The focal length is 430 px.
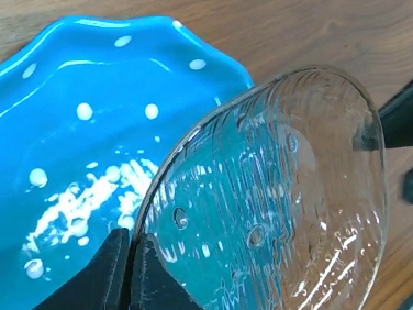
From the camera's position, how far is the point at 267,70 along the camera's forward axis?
282mm

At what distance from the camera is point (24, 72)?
165 mm

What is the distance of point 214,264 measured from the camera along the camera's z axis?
6.56 inches

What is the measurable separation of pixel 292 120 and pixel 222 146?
0.125 feet

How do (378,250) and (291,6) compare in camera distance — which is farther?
(291,6)

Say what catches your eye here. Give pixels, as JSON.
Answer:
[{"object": "clear glass plate", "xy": [282, 200]}]

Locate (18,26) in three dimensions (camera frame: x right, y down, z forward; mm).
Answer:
(-83, -57, 181)

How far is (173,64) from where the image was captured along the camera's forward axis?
0.716ft

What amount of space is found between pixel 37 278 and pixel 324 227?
131 millimetres

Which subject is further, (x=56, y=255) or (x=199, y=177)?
(x=56, y=255)

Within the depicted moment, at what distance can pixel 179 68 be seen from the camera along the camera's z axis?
0.22m

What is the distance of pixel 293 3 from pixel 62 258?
0.729 ft

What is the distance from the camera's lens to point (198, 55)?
0.711 ft

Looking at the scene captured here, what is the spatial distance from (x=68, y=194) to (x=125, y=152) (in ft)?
0.11

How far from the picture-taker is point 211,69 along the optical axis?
0.744ft

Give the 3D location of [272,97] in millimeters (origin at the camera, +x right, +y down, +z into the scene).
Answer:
(26, -23, 175)

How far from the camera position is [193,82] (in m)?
0.23

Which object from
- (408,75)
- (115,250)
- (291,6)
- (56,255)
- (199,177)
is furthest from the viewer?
(408,75)
